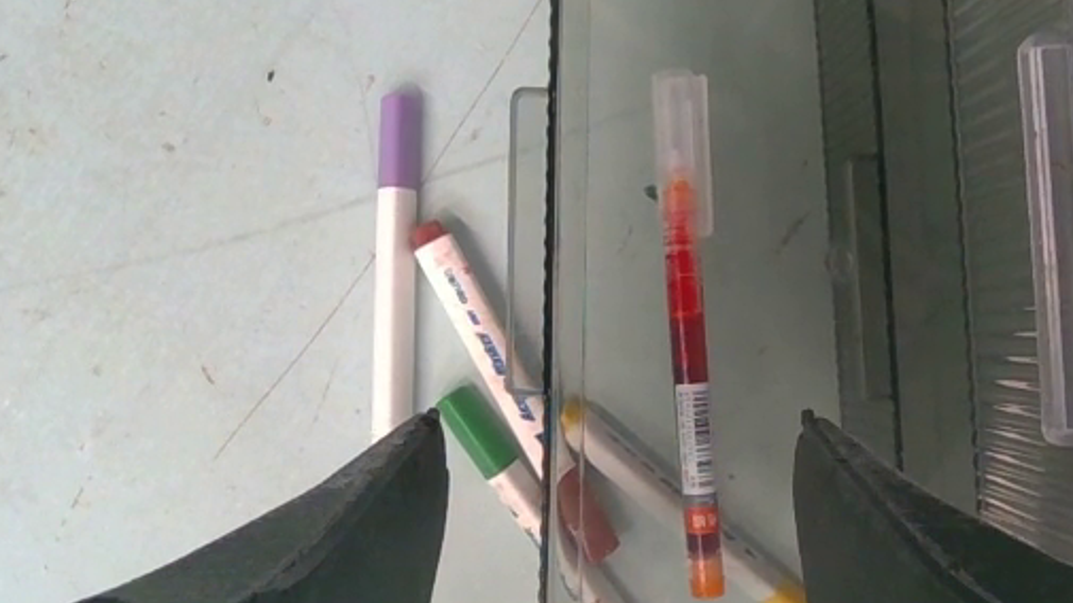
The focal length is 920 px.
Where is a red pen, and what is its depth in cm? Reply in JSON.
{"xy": [678, 90], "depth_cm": 24.4}
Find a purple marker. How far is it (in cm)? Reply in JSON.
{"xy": [398, 160], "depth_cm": 29.6}
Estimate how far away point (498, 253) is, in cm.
30.6
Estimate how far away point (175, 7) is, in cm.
30.0
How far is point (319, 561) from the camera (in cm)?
8.7
